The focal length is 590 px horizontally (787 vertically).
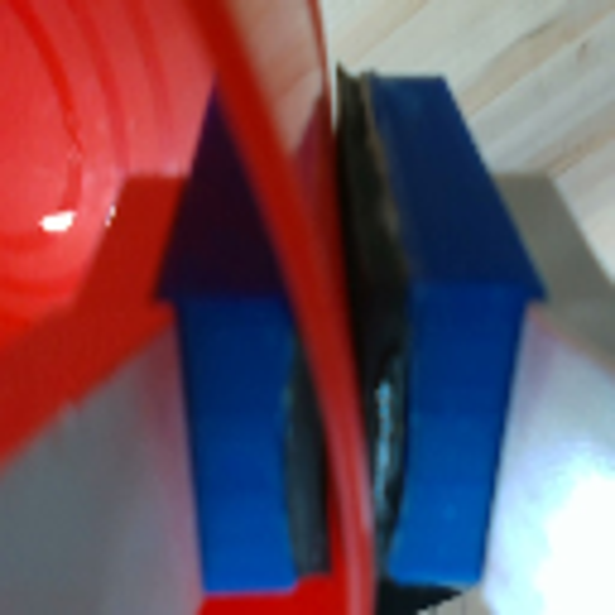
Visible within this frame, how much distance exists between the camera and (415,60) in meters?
0.590

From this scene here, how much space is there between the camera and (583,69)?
22.77 inches

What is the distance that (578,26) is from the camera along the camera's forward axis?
0.559 meters

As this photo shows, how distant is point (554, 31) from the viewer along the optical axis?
0.568m

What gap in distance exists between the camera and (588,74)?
0.581 m

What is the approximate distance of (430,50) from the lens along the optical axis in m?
0.586

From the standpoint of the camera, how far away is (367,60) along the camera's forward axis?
58.9cm

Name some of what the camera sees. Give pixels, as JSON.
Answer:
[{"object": "bowl", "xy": [84, 194]}]

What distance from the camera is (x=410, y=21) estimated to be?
57.6 centimetres
